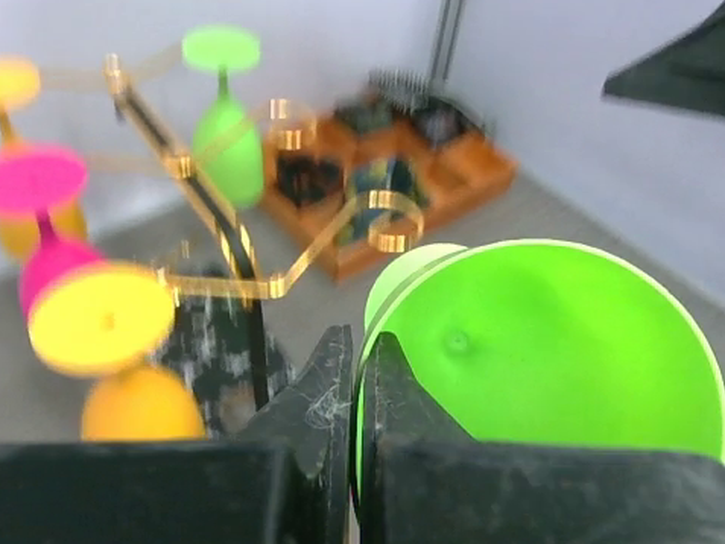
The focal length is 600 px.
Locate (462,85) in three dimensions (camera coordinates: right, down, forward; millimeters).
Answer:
(178, -331, 1059)

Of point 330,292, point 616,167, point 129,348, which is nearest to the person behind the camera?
point 129,348

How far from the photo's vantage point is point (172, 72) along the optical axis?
73.7cm

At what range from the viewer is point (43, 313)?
0.33m

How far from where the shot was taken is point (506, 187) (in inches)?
35.87

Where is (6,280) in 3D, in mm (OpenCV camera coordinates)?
(-429, 10, 714)

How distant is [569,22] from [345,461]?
91.5 centimetres

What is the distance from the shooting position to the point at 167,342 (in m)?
0.65

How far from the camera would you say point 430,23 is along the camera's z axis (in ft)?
3.28

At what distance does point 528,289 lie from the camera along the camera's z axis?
15.8 centimetres

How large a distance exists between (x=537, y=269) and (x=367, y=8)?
836 mm

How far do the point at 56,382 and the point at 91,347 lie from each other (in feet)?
1.22

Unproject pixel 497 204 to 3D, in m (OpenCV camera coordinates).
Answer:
(0.202, -0.101, 0.892)

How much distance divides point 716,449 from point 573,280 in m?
0.05

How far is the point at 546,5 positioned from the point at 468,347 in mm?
842

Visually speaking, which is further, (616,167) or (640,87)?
(616,167)

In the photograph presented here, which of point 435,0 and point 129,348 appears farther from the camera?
point 435,0

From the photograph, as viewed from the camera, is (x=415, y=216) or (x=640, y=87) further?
(x=415, y=216)

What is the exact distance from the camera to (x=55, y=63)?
63.7 centimetres

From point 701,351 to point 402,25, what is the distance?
3.052 ft

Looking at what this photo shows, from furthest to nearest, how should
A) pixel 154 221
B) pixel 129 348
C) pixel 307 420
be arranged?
pixel 154 221 → pixel 129 348 → pixel 307 420

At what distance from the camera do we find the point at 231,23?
75.0 centimetres

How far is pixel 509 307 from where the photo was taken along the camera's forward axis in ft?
0.54
